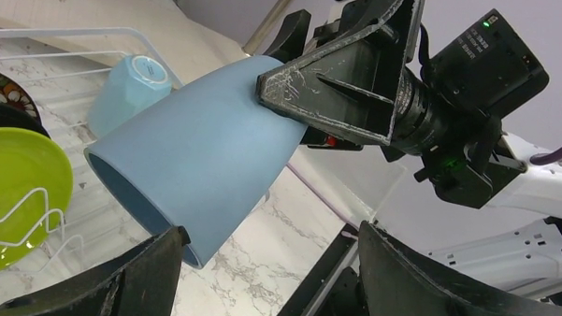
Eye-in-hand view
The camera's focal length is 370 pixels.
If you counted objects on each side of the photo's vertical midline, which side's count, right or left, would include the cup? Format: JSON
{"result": "left"}
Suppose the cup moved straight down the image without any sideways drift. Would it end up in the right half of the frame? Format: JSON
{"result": "no"}
